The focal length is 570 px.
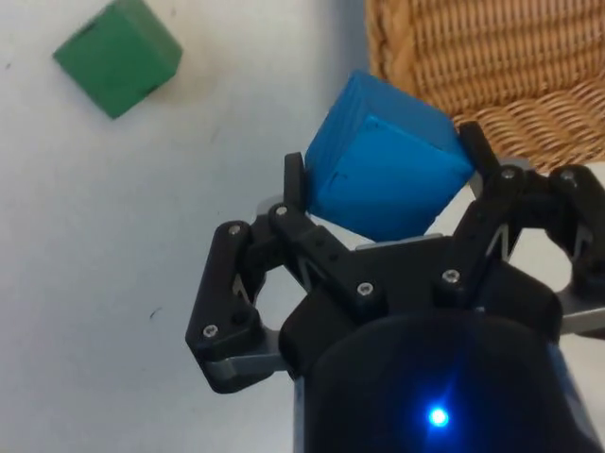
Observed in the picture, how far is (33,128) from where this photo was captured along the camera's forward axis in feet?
1.311

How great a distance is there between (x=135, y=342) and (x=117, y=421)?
0.108m

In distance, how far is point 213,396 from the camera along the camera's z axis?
55.7 centimetres

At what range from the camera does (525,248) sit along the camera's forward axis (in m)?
0.483

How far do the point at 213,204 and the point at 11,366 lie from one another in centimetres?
25.1

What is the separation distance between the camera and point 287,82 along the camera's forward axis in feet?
1.286

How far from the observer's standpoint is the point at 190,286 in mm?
482

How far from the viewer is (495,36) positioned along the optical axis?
1.218 feet

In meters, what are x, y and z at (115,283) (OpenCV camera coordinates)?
(-0.155, 0.039, 0.475)

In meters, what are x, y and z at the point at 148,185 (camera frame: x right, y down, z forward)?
(-0.116, -0.038, 0.428)

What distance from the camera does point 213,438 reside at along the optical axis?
23.21 inches

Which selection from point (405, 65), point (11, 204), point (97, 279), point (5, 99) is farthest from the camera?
point (97, 279)

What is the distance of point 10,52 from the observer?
1.216 ft

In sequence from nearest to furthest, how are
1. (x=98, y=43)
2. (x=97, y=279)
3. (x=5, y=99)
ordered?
(x=98, y=43)
(x=5, y=99)
(x=97, y=279)

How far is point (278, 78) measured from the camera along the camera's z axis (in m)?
0.390

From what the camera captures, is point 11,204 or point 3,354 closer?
point 11,204

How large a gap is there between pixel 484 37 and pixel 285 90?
0.436 feet

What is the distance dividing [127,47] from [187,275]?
204 mm

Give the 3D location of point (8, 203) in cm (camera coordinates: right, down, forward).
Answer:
(-21.9, -2.5, 42.9)

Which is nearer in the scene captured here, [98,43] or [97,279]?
[98,43]

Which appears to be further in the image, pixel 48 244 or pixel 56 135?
pixel 48 244

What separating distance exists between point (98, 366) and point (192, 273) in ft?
0.454

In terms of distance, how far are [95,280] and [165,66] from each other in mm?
214
